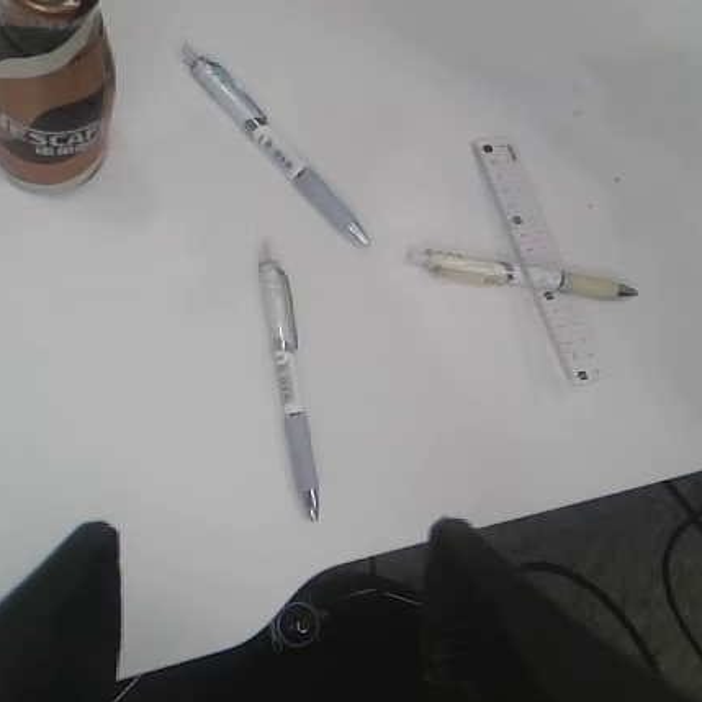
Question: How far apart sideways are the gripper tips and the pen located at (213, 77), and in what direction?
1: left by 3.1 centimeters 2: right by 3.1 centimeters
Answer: 1

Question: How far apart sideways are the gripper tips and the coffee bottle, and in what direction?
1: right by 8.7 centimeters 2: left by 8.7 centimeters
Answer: 2

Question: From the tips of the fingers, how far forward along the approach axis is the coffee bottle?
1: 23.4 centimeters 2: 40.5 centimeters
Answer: 1

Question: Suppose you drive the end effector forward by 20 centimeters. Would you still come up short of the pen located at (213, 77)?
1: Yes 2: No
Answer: 1

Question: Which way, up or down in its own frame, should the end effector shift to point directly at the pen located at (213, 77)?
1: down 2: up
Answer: 2

